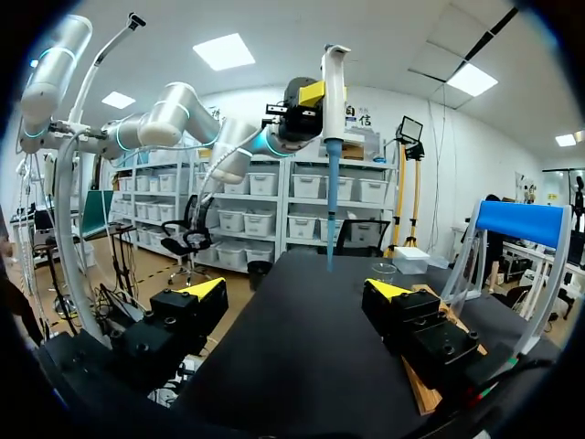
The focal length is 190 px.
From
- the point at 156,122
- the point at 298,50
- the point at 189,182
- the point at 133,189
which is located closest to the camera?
the point at 156,122

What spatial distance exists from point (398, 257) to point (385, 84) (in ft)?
8.36

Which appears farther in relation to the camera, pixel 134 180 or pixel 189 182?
pixel 134 180

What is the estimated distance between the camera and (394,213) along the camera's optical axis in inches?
70.51

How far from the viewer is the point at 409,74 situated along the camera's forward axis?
64.01 inches

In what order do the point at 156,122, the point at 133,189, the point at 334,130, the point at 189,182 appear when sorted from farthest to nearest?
1. the point at 133,189
2. the point at 189,182
3. the point at 156,122
4. the point at 334,130

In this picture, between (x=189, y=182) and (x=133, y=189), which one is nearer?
(x=189, y=182)

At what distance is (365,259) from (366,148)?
1.94 metres

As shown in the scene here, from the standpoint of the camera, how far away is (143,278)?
1608mm

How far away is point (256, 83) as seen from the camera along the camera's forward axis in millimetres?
2347

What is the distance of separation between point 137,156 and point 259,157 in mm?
2278

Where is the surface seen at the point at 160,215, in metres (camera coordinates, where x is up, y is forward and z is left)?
(-0.017, 2.261, 1.939)

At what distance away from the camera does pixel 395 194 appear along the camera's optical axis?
176.8 centimetres

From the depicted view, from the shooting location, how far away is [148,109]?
8.509 feet

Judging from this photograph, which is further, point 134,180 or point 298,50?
point 134,180

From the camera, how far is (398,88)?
201.0 cm

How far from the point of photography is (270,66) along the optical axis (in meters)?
1.92

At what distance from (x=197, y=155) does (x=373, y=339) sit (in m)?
2.54

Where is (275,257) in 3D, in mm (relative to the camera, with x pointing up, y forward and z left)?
(-465, 2035, 223)

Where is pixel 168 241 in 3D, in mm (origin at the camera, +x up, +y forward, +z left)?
(-278, 1617, 1281)

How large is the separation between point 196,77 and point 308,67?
1596mm

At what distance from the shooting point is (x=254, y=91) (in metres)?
2.41

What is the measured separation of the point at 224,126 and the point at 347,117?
2.30 metres
